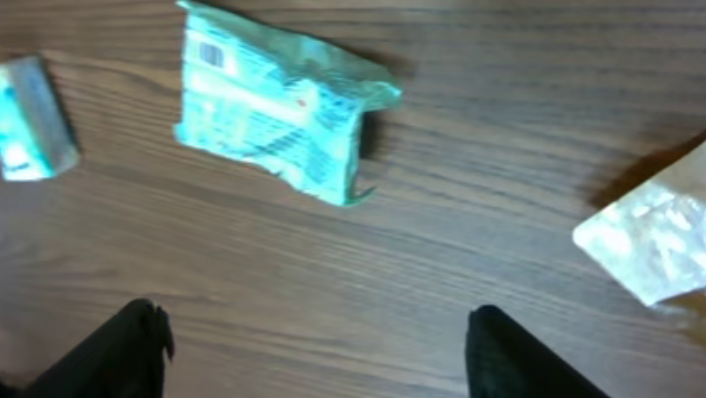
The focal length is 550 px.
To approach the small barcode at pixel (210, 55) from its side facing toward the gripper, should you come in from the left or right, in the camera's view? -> right
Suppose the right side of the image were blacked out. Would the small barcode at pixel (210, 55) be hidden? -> no
